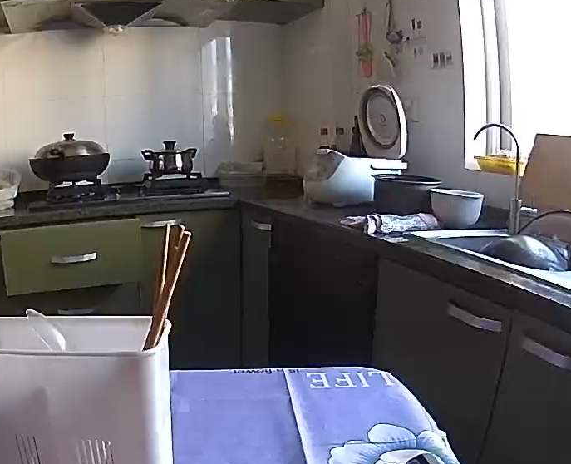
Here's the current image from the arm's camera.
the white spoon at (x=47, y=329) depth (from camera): 0.3 meters
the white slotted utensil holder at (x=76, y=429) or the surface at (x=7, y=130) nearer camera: the white slotted utensil holder at (x=76, y=429)
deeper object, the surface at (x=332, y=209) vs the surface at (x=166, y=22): the surface at (x=166, y=22)
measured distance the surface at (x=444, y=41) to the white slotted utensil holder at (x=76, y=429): 1.7 meters
